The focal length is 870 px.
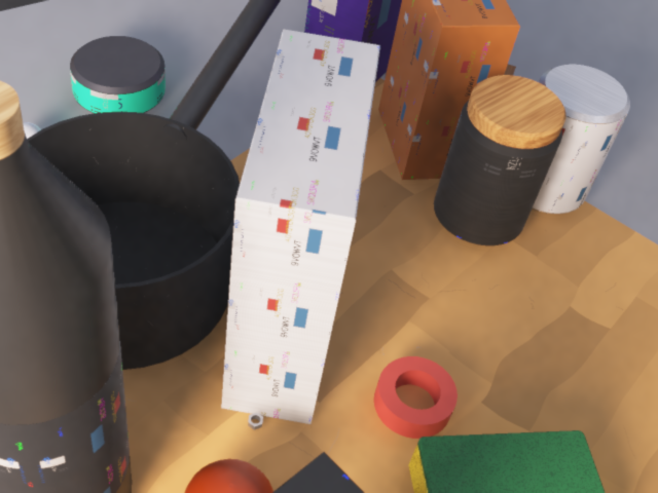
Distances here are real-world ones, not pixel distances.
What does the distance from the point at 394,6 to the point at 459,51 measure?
153mm

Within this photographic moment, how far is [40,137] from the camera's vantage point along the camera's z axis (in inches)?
24.49

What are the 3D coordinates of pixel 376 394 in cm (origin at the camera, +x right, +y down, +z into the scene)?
(3.3, 10.3, 60.9)

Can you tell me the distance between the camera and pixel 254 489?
0.505m

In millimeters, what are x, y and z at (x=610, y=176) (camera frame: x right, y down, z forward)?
(258, -65, 815)

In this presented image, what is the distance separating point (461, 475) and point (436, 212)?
0.258 m

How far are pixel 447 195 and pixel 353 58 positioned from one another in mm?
208

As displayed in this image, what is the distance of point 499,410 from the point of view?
0.628 metres

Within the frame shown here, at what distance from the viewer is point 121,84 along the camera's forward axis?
0.762m

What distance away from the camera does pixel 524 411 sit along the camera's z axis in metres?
0.630

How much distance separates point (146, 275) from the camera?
0.662 m

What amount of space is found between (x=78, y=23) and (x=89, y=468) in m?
0.552

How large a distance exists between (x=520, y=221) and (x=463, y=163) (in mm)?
76

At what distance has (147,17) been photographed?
2.926 feet

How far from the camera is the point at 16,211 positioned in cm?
33.3

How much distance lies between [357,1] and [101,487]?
0.464m

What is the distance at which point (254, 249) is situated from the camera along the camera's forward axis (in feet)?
1.554

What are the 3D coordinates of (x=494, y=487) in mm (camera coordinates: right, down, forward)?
(102, 149, 546)
